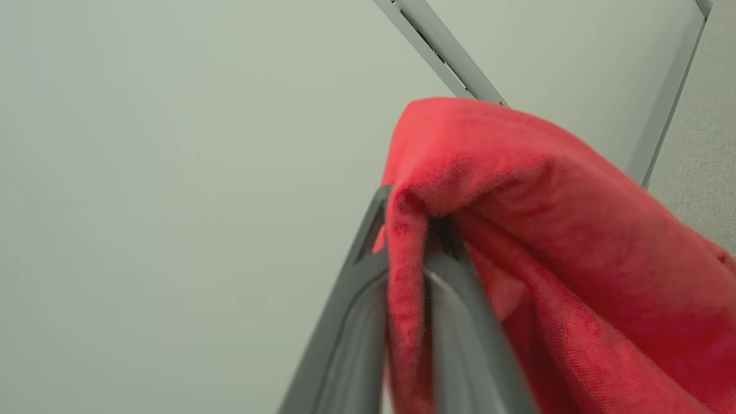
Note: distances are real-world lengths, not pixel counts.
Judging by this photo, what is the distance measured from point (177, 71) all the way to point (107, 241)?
0.199m

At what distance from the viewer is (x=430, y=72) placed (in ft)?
2.185

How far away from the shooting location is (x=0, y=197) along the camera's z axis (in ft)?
1.331

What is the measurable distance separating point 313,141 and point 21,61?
0.314 meters

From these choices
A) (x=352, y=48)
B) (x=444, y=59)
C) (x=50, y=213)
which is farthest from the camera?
(x=444, y=59)

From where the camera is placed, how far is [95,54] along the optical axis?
446 millimetres

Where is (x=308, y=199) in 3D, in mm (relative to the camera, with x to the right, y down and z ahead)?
(-75, -11, 557)

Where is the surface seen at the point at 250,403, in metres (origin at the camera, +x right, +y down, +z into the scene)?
(-0.134, 0.226, 0.511)

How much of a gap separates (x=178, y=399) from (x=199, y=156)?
0.869 ft

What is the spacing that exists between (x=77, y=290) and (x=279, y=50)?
352mm

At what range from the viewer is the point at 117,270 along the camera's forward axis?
45.0 centimetres

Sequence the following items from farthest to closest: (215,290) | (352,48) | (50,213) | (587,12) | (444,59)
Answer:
(587,12) > (444,59) > (352,48) > (215,290) > (50,213)

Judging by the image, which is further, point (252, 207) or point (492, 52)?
point (492, 52)

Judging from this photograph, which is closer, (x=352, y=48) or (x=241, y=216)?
(x=241, y=216)

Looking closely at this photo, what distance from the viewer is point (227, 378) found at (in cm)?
50.0

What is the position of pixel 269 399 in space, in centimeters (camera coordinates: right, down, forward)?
(-11.4, 22.5, 51.9)

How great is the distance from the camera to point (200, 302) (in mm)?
489

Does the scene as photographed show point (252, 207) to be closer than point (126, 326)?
No

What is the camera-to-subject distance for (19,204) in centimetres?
41.2

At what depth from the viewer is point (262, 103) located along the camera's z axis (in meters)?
0.532

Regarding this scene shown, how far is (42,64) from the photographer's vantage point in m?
0.424

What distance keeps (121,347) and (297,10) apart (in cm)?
45.1

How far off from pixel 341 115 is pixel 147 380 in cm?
38.4
